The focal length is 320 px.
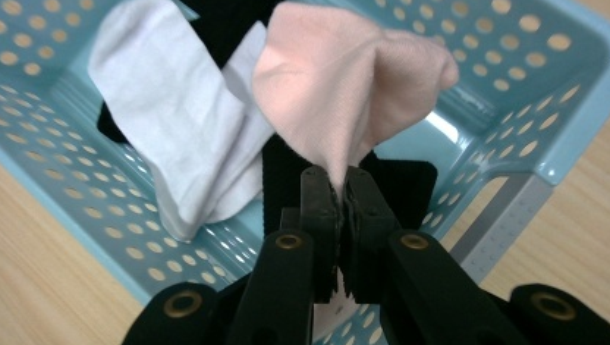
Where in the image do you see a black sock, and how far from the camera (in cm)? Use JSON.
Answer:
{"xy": [288, 175], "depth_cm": 18.9}

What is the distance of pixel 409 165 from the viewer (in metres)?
0.195

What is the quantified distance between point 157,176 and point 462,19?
200 mm

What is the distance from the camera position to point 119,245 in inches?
5.85

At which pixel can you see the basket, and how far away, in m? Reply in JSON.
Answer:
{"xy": [46, 143], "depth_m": 0.179}

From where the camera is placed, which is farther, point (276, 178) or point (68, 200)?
point (276, 178)

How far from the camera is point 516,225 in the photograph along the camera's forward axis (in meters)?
0.122

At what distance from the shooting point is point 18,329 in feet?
0.746

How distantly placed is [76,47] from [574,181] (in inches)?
13.91

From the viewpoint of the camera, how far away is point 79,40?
23.2cm

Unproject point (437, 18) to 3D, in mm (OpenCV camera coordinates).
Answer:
(75, -87, 178)

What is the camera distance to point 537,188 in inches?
4.83

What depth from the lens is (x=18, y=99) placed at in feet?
0.663

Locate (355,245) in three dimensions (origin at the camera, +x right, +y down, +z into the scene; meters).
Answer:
(0.013, 0.018, 0.079)

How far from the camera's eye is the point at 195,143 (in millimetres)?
196

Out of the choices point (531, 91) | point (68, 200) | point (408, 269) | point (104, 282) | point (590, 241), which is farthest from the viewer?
point (104, 282)

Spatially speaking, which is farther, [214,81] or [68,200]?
[214,81]

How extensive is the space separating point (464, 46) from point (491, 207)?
10.1 cm

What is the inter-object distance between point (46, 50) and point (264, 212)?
0.631 feet

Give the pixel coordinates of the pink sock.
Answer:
(346,84)

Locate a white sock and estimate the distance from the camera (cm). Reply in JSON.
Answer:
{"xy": [181, 121], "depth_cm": 20.2}
